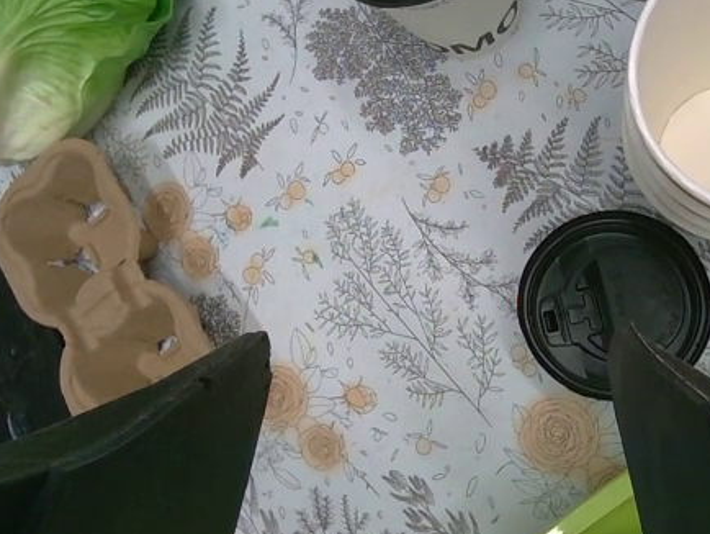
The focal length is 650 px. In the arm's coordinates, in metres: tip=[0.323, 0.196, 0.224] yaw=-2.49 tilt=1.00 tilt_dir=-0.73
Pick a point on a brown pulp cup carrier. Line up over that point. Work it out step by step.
Brown pulp cup carrier: pixel (72, 241)
Where the gripper would land: (550, 338)
Error right in the image: about -0.329 m
Error up in the image: about 0.065 m
Image right, in the arm's axes = (cos(yaw), sin(yaw)) = (cos(-2.49), sin(-2.49)) = (-0.795, -0.606)
Image up, in the arm's axes = (-sin(yaw), cos(yaw)) = (0.606, -0.795)
Move = error right * image right + error up * image up = -0.329 * (-0.795, -0.606) + 0.065 * (0.606, -0.795) = (0.301, 0.148) m
New position = tip + move = (0.323, 0.196) + (0.301, 0.148) = (0.624, 0.344) m
Distance to move = sqrt(0.301^2 + 0.148^2) = 0.335 m
Lined up to begin with (within 0.02 m)? 0.335 >= 0.02, so no
